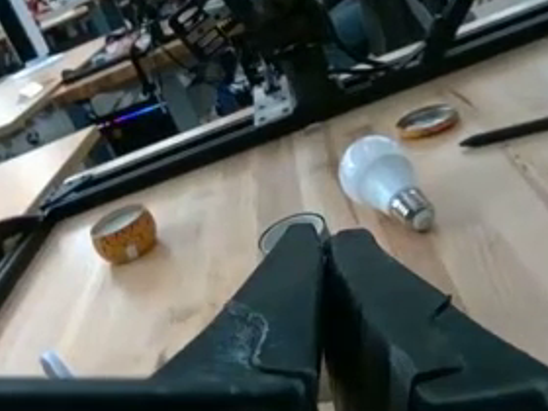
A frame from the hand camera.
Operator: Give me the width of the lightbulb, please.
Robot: 1.8 in.
